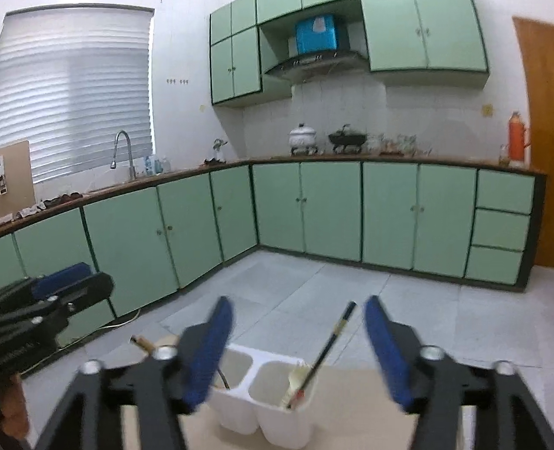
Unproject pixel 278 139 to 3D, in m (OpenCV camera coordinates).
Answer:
(0.002, -0.835, 2.532)

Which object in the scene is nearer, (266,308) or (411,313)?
(411,313)

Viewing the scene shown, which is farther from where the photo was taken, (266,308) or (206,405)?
(266,308)

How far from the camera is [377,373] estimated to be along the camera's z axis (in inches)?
14.84

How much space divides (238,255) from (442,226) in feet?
5.181

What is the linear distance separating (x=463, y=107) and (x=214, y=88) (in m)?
2.149

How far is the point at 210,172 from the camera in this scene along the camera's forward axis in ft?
5.991

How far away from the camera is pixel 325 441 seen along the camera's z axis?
0.270 metres

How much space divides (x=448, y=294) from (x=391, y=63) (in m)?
1.473

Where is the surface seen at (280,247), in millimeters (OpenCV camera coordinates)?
(26, 182, 2200)

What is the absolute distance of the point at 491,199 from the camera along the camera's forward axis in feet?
3.747

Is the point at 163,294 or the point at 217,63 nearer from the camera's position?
the point at 163,294

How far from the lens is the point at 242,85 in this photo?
2.069 metres

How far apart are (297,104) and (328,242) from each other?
52.20 inches

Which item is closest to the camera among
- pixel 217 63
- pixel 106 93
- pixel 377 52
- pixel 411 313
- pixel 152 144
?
pixel 411 313

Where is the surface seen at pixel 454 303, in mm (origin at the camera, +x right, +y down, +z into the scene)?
(996, 440, 1217)

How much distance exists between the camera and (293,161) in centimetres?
188.5

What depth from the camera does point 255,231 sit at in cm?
228.4

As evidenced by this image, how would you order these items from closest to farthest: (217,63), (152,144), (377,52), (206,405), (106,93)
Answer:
(206,405) < (377,52) < (106,93) < (152,144) < (217,63)

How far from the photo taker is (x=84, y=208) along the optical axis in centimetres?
114.3

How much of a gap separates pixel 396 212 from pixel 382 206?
0.098 m

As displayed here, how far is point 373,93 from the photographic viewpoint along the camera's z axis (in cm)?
186.7

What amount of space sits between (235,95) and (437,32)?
1.685 meters
